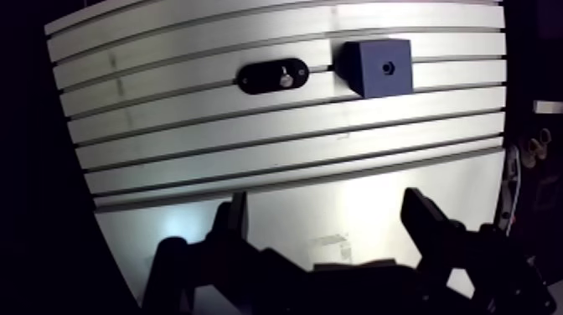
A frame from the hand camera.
Question: The spot at pixel (538, 147) and the black oval holder seen at (255, 78): which of them is farther from the lens? Answer in JSON.
Answer: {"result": "spot at pixel (538, 147)"}

Question: How far is the slotted table seen at (250, 142) from where the picture was taken (inches)? Answer in JSON.
Answer: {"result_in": 20.0}

Question: How much more depth does the spot at pixel (119, 264) have than the blue cube seen at (369, 79) (inches)? Answer in JSON.
Answer: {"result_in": 6.8}

Question: The spot at pixel (381, 53) or the spot at pixel (503, 72): which one is farther away from the camera? Answer in JSON.
Answer: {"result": "spot at pixel (503, 72)"}

Question: Distance, the blue cube seen at (369, 79) to the black oval holder seen at (255, 78) (inches)? Answer in JSON.
Answer: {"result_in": 6.3}

Question: Estimate the true distance between the slotted table seen at (250, 142) and the spot at pixel (249, 121). Measure in inches. Answer in JSON.
Answer: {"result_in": 1.5}

